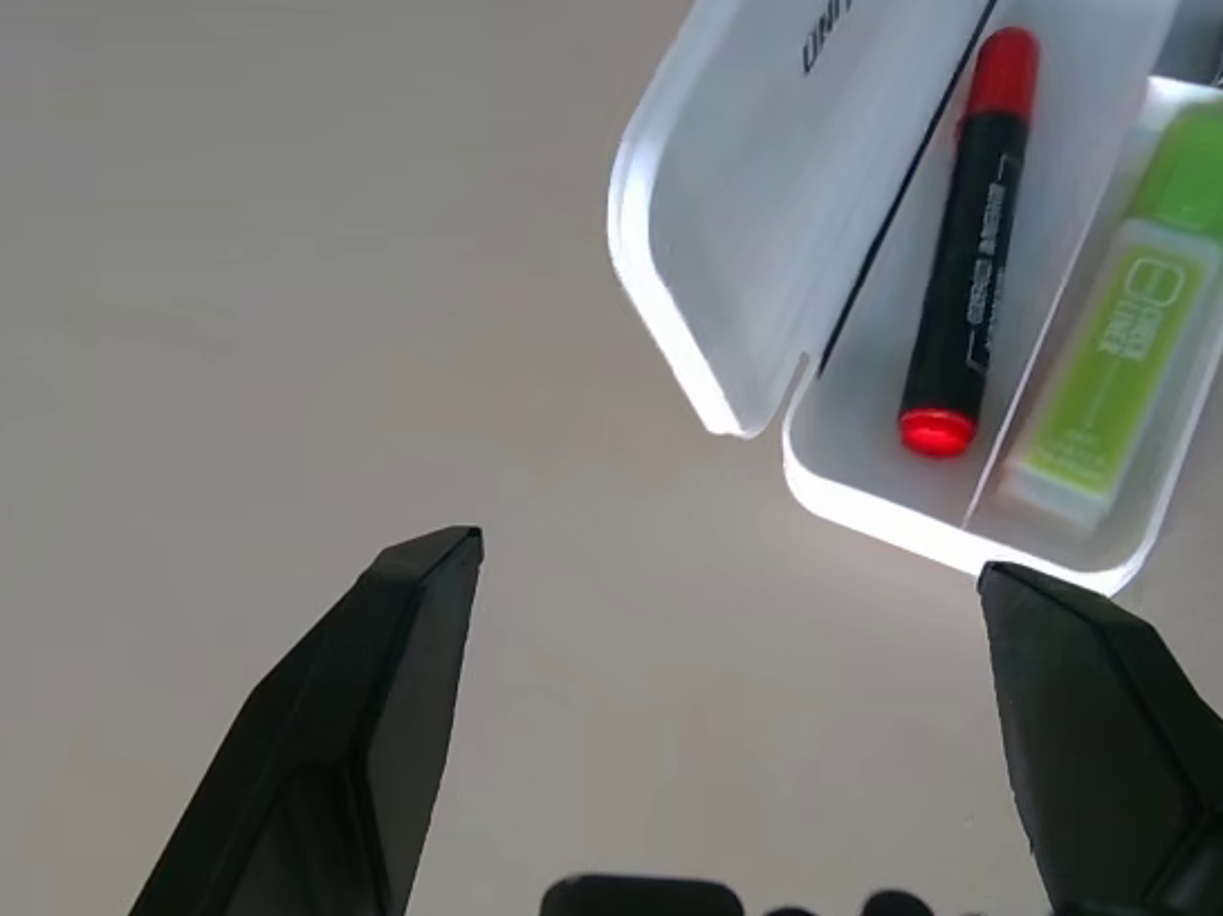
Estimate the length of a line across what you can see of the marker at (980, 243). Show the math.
True size ≈ 1.6 cm
Edges: (941, 236), (1009, 249)
Size in the image = √((1009 - 941)² + (249 - 236)²) = 69 px
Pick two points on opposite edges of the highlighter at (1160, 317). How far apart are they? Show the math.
True size ≈ 2.6 cm
Edges: (1093, 286), (1199, 336)
Size in the image = √((1199 - 1093)² + (336 - 286)²) = 117 px
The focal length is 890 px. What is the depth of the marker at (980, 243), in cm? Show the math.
Distance = focal length × true size / size in the image = 890 × 1.6 / 69 = 20.6 cm
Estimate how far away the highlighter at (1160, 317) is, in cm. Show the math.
Distance = focal length × true size / size in the image = 890 × 2.6 / 117 = 19.8 cm
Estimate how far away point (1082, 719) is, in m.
0.093
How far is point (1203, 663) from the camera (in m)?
0.189
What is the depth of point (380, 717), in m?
0.081
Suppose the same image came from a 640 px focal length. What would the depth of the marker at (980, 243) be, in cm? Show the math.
Distance = focal length × true size / size in the image = 640 × 1.6 / 69 = 14.8 cm
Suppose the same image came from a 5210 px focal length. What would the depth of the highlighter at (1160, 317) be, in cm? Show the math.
Distance = focal length × true size / size in the image = 5210 × 2.6 / 117 = 115.8 cm
